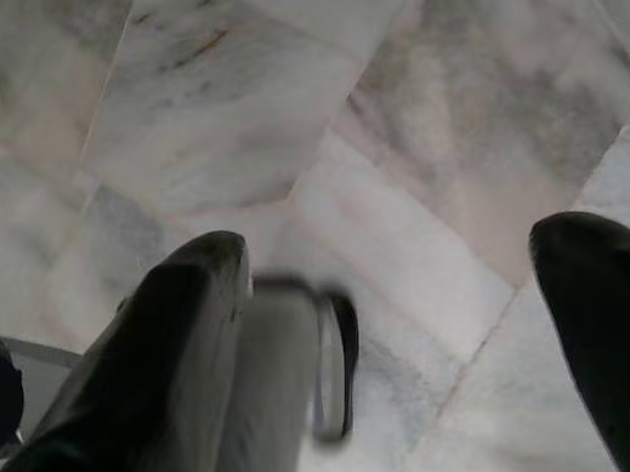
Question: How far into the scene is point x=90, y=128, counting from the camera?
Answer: 67.7cm.

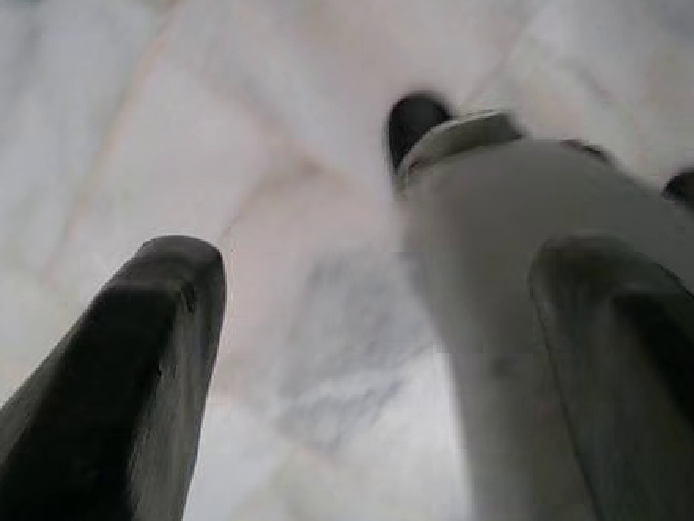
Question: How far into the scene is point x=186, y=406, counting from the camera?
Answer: 7.8cm.

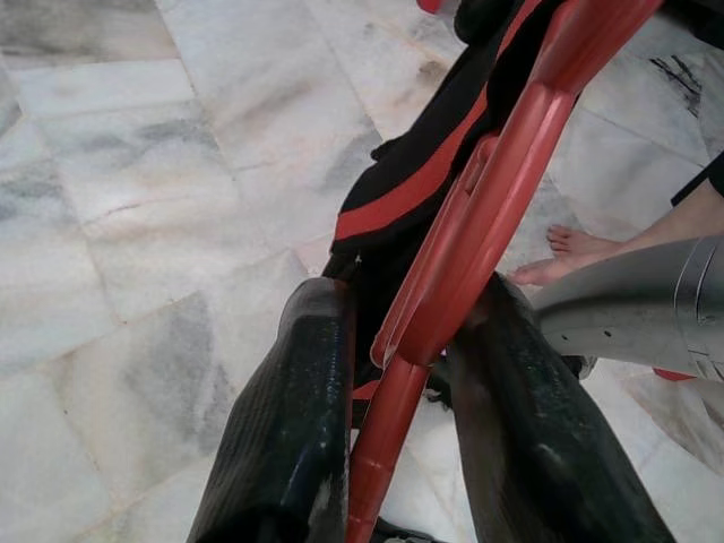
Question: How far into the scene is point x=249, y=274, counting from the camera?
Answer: 81.7cm.

